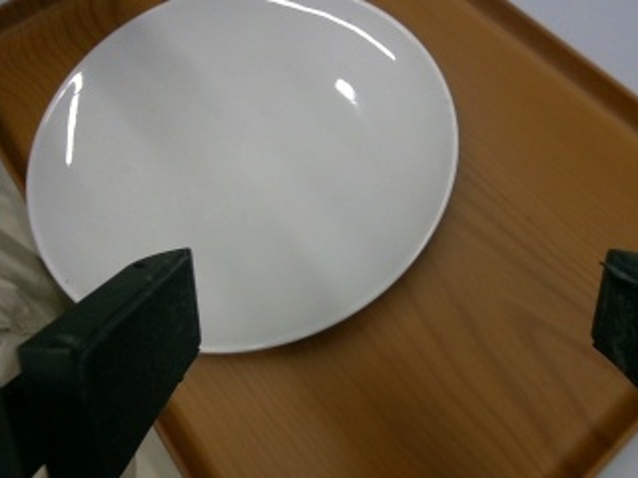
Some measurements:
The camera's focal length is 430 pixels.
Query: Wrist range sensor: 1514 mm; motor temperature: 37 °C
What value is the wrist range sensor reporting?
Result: The wrist range sensor is reporting 1514 mm.
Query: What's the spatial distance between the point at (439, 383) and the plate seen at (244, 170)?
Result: 0.137 metres
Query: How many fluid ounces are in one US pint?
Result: 16 fluid ounces
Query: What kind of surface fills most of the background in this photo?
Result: It is a brown wood-grain surface with a raised rim, like a tray.
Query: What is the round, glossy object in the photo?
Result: A white plate
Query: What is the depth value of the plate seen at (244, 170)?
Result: 0.223 metres
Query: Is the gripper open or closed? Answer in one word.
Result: Open
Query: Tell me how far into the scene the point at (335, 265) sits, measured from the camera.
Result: 0.196 metres
